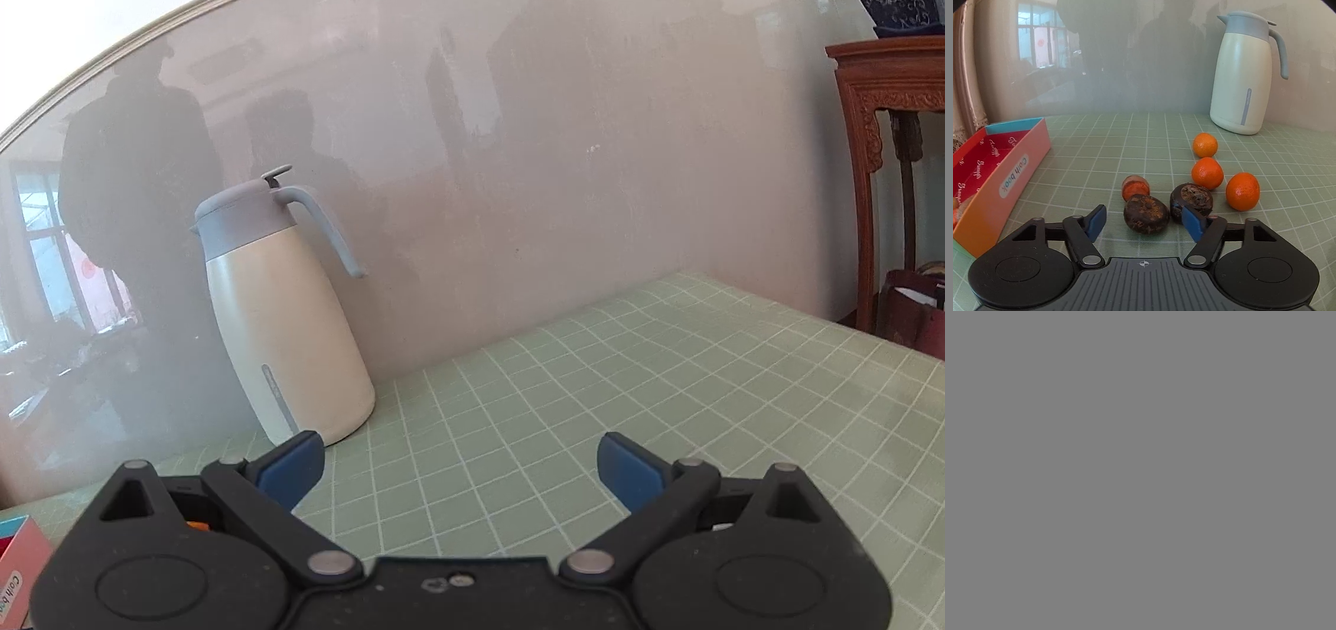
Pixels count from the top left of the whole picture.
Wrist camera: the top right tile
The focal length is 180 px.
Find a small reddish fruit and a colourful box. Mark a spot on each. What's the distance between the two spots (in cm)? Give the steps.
Small reddish fruit: at (1135, 188), depth ≈ 18.0 cm
Colourful box: at (1001, 172), depth ≈ 15.6 cm
Difference in the image plane ≈ 15.5 cm
Depth difference = 18.0 - 15.6 = 2.4 cm
Distance = sqrt(difference in the image plane^2 + depth difference^2) = sqrt(15.5^2 + 2.4^2) = 15.7 cm
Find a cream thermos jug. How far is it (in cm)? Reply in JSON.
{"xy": [1243, 79], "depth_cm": 27.8}
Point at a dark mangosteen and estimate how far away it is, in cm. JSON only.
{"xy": [1146, 216], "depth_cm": 15.1}
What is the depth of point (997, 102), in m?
0.446
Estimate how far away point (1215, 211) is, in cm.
18.5
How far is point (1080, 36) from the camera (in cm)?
34.8
